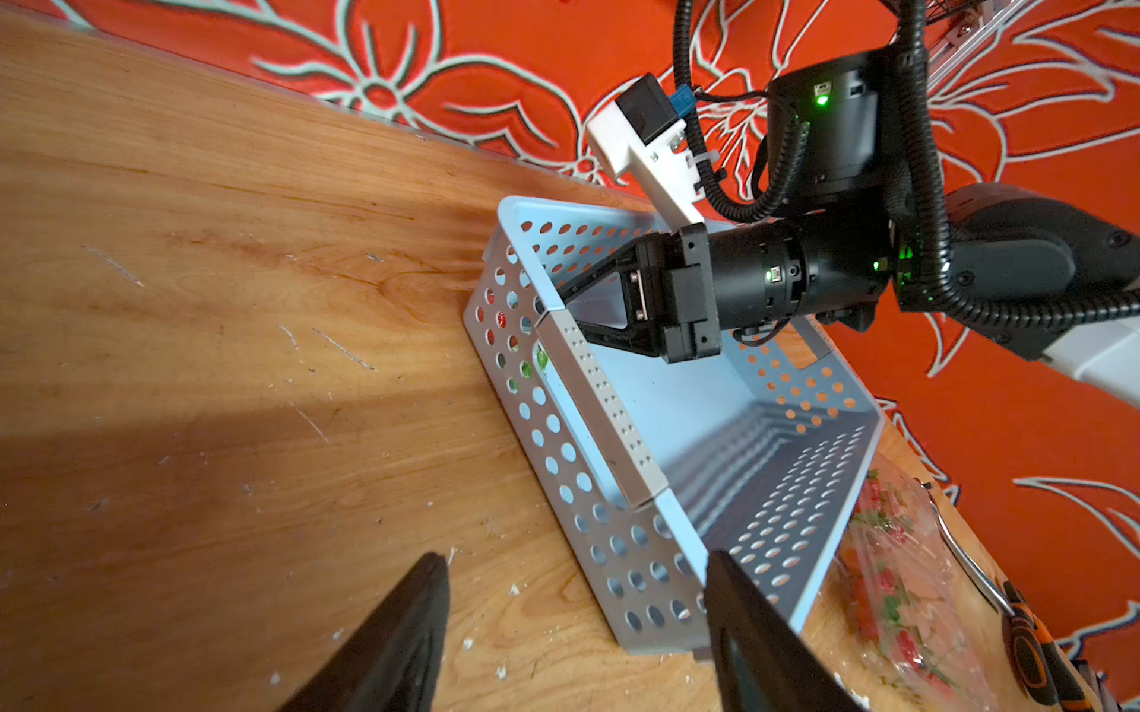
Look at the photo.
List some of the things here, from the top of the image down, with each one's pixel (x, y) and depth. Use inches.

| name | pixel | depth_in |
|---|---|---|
| light blue plastic basket | [647, 467] | 5.8 |
| clear plastic bag | [894, 561] | 12.2 |
| scissors | [1036, 659] | 15.2 |

